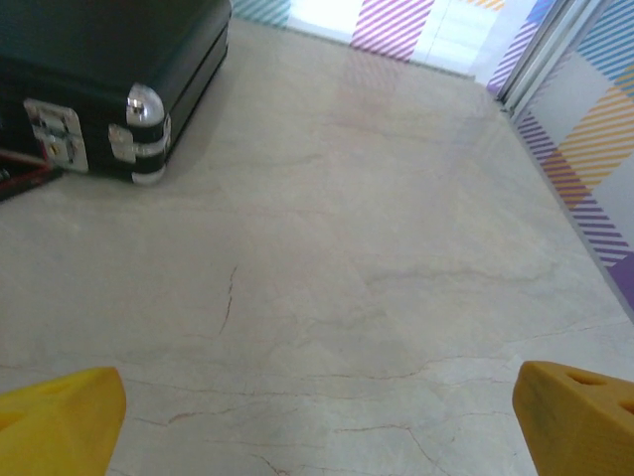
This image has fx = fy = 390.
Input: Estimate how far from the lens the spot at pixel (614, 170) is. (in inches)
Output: about 17 inches
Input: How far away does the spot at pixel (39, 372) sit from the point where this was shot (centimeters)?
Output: about 17 centimeters
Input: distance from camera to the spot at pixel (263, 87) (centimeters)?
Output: about 38 centimeters
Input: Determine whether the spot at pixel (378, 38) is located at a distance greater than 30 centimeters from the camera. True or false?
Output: true
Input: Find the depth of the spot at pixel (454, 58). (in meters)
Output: about 0.55 meters
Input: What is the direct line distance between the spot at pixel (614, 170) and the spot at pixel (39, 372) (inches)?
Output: about 21 inches
